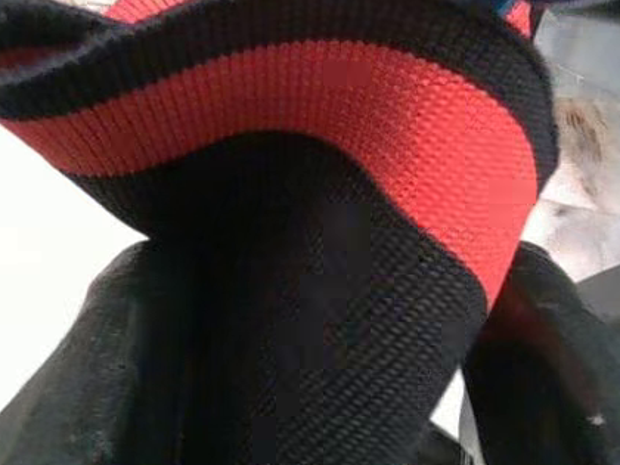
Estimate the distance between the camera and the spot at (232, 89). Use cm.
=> 6.5 cm
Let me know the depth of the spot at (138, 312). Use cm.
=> 7.1 cm
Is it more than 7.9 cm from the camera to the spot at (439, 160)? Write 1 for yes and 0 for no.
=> 0
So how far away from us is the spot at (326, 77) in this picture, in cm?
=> 6.2 cm
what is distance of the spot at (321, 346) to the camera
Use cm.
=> 6.6 cm
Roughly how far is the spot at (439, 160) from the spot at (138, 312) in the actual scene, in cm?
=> 3.9 cm
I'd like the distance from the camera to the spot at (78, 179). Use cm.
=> 7.5 cm
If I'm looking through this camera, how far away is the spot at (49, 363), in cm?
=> 6.5 cm
